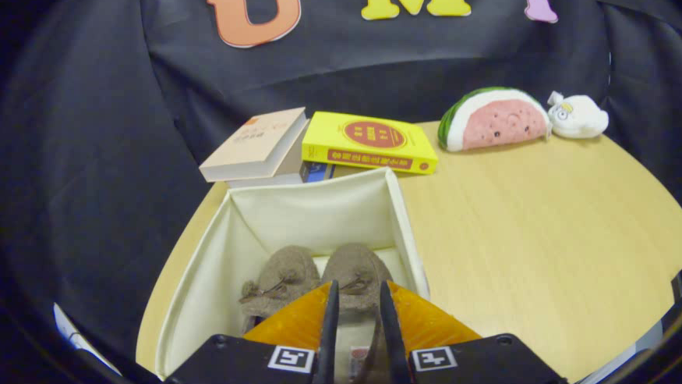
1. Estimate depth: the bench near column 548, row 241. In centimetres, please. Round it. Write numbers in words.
twenty-seven centimetres
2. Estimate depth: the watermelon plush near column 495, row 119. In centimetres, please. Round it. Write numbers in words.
forty-five centimetres
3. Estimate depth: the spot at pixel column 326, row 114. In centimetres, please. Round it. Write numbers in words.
fifty-seven centimetres
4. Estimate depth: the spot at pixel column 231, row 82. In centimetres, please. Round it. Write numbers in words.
seventy-two centimetres
